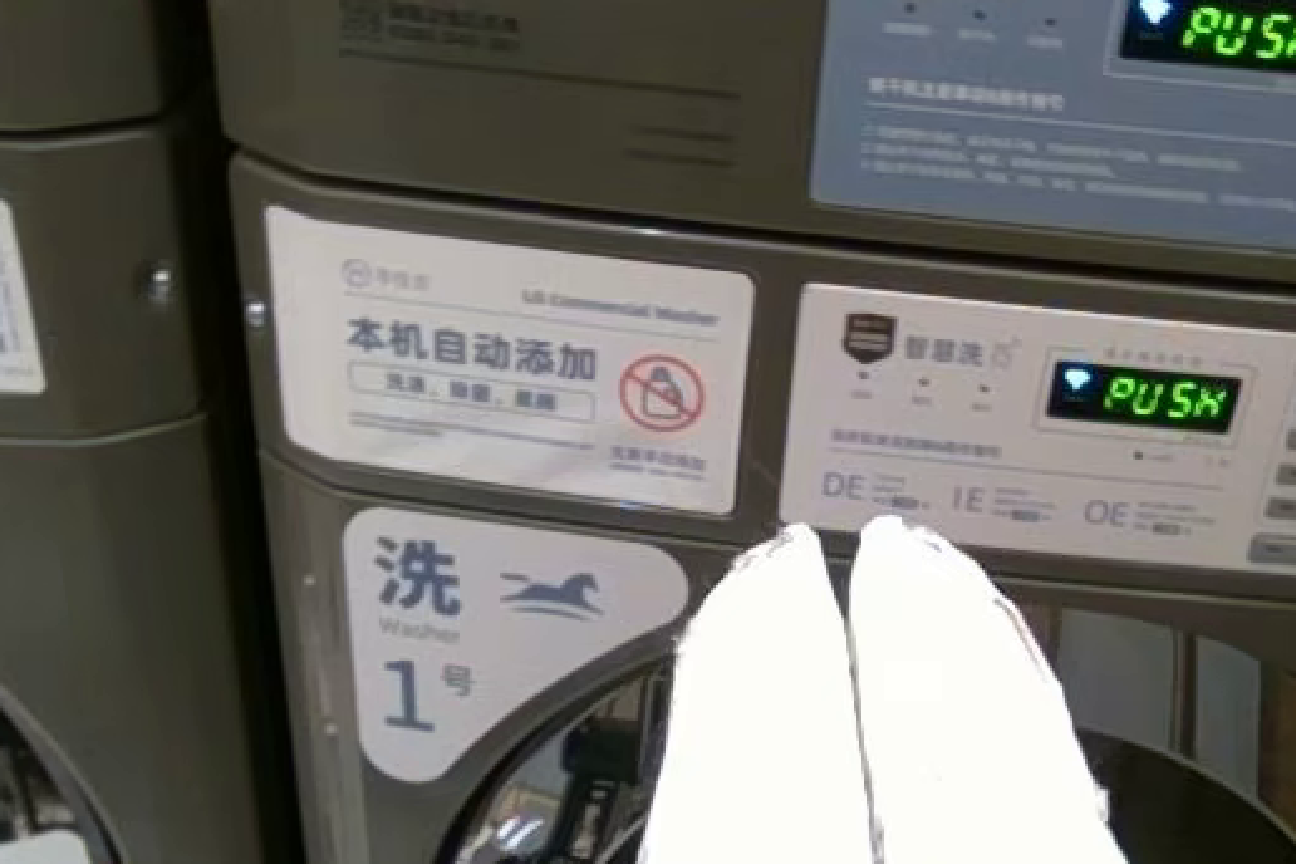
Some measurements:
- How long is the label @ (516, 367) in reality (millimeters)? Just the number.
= 190
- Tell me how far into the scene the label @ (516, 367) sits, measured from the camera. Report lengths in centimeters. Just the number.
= 64.3
